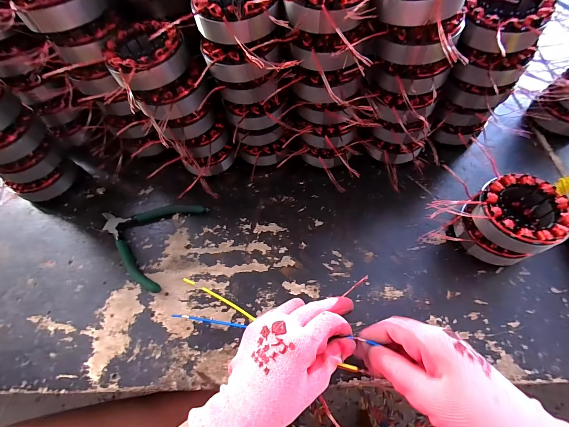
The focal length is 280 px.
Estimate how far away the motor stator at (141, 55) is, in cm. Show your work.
Edge pixels: (103, 55), (189, 55)
Actual size parallel to the image plane ≈ 9.4 cm
Size in pixels = 189 − 103 = 86 px
Distance = focal length × actual size / size in pixels = 280 × 9.4 / 86 = 30.6 cm
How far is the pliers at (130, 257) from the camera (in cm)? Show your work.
Edge pixels: (103, 213), (201, 213)
Actual size parallel to the image plane ≈ 14.0 cm
Size in pixels = 201 − 103 = 98 px
Distance = focal length × actual size / size in pixels = 280 × 14.0 / 98 = 40.0 cm
